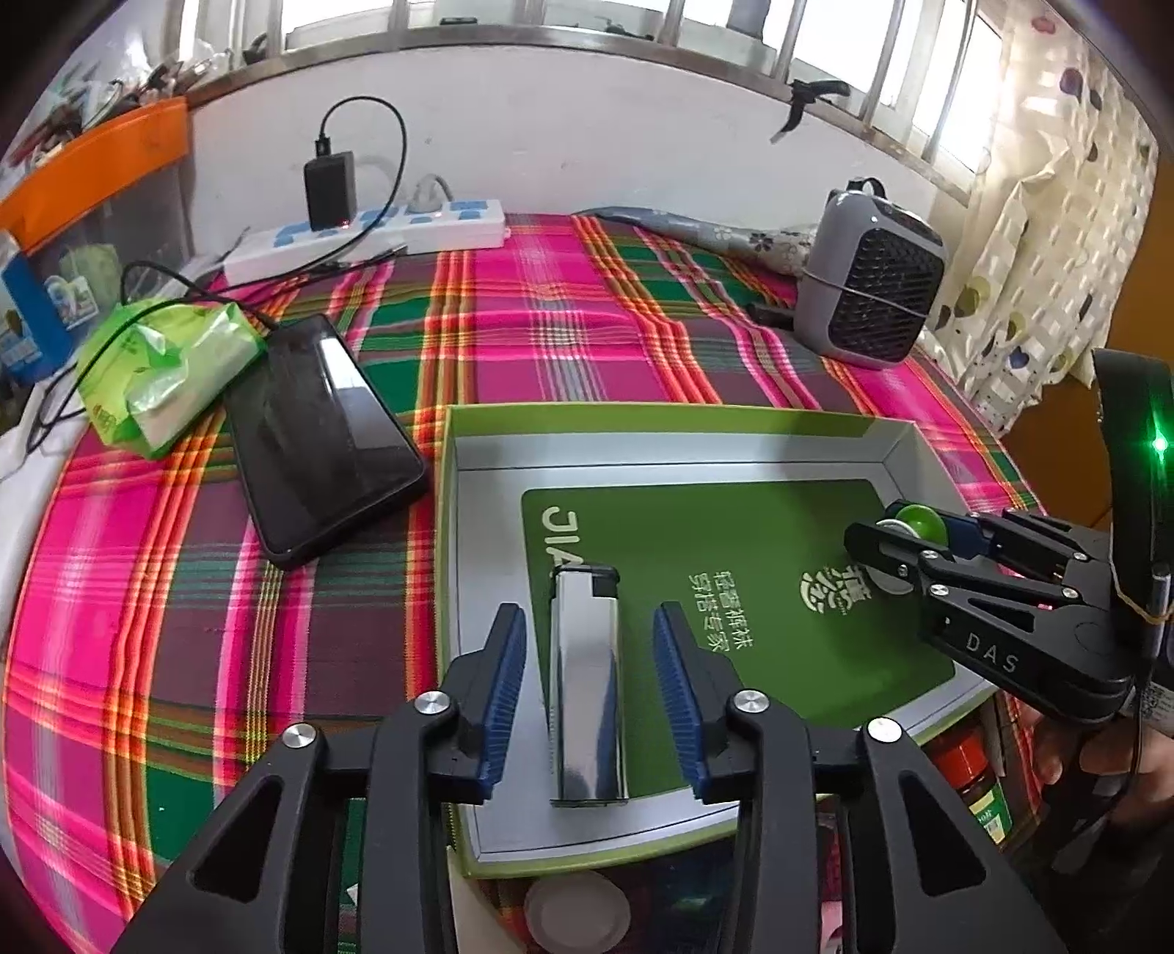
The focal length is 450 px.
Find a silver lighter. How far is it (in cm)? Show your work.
Pixel: (585, 594)
Opposite edges: (548, 686), (620, 683)
Apparent size = sqrt((620 - 548)^2 + (686 - 683)^2) = 72 px
Physical size ≈ 2.1 cm
Depth = focal length * physical size / apparent size = 450 * 2.1 / 72 = 13.1 cm
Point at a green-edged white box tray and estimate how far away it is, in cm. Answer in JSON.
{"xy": [503, 452], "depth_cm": 17.5}
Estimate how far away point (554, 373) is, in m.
0.229
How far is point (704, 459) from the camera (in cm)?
19.7
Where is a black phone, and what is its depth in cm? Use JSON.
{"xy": [328, 461], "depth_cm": 16.4}
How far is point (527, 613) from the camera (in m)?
0.147
